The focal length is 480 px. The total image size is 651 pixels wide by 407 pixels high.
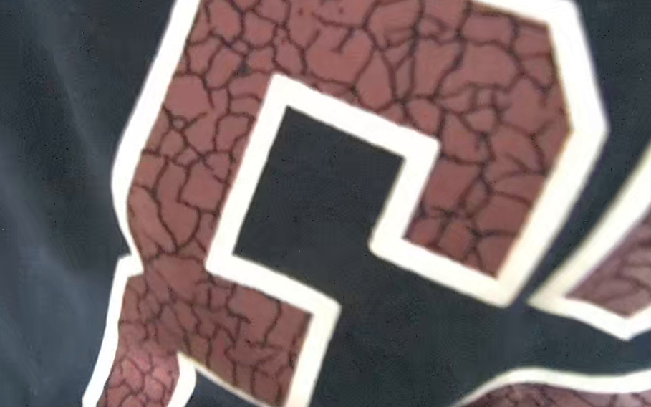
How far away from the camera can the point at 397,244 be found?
0.09 m

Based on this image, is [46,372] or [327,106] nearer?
[327,106]

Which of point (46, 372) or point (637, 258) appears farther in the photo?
point (46, 372)

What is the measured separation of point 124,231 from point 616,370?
0.10 metres

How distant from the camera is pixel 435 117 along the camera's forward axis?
0.09 meters

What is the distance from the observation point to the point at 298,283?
0.313 feet

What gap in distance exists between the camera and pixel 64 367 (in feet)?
0.37

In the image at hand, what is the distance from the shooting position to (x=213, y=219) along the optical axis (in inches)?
3.64

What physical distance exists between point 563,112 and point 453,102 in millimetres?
17

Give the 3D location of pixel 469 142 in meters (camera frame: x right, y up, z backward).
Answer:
(0.024, 0.010, -0.087)

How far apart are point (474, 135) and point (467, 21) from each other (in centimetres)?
1.8

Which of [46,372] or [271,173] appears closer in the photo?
[271,173]

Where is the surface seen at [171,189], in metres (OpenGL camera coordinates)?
(-0.031, 0.003, -0.091)

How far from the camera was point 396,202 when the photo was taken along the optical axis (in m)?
0.09

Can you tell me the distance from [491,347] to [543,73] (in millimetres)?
47

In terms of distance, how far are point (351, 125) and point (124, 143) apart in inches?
1.74

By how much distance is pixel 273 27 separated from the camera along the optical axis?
0.08 meters

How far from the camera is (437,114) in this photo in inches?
3.39

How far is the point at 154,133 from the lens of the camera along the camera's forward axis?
0.09 m

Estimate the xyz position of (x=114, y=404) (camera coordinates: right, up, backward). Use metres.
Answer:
(-0.050, -0.044, -0.109)

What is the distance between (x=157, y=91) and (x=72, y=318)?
2.26 inches
